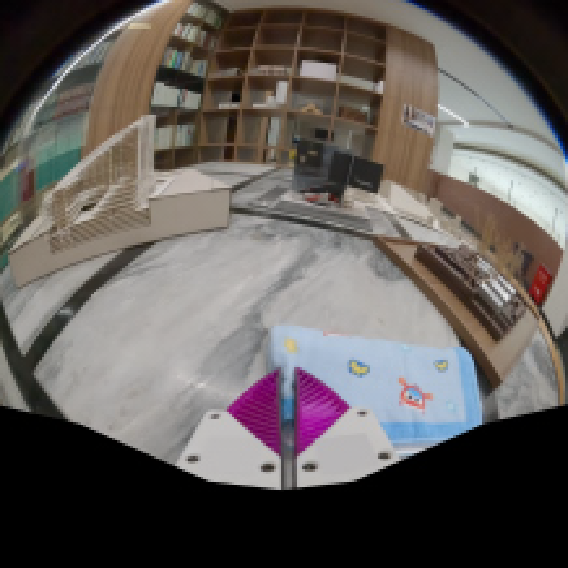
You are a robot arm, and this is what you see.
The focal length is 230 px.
Camera distance of the spot at (214, 397) in cm?
Close to 17.4 cm.
Estimate depth: the spot at (165, 261). Give it in cm.
33.3 cm.
If you stretched a string from the spot at (449, 412) straight to the spot at (214, 397), how long would it be in cm?
~23.9 cm
Checking: how far is the spot at (449, 412) from my camera right now in cm?
About 15.9 cm from the camera.
Quick one: depth of the spot at (306, 389) in cm?
11.9 cm.
